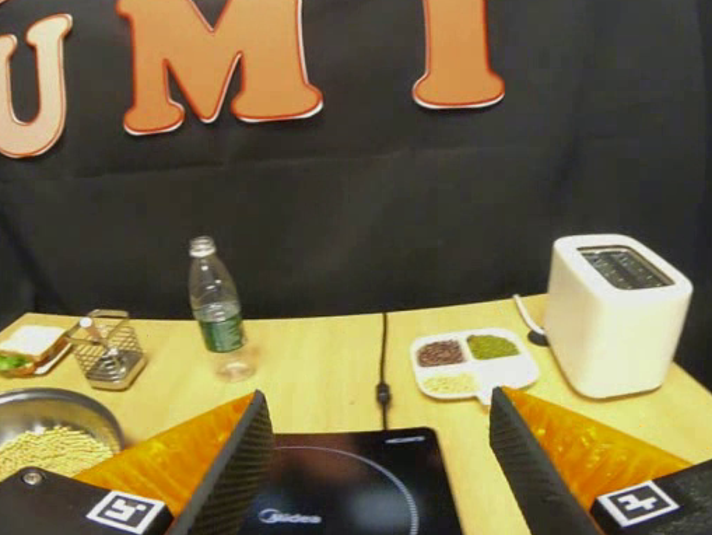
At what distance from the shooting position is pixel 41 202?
2.478 feet

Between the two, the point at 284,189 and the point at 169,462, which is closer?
the point at 169,462

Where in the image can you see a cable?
(382, 360)

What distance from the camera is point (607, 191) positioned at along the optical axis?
2.519 ft

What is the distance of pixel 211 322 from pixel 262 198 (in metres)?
0.305

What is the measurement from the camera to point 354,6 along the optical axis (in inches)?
25.18

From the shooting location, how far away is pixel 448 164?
75.6 cm

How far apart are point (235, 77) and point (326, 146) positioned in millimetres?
214

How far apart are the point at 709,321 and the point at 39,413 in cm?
121.0

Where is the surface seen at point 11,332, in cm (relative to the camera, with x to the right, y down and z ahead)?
(-73.8, 19.5, 74.4)

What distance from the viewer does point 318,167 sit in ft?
2.486

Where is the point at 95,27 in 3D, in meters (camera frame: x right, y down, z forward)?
(-0.506, -0.487, 0.621)

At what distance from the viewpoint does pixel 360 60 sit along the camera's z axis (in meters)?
0.682

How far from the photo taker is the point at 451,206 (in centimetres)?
78.7

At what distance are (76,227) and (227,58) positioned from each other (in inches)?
19.32

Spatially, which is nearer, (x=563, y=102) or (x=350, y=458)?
(x=350, y=458)

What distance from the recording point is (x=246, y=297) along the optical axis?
2.817ft

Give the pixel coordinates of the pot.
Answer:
(14, 405)

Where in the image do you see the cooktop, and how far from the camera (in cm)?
[330,527], 31.0 cm

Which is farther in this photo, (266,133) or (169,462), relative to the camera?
(266,133)
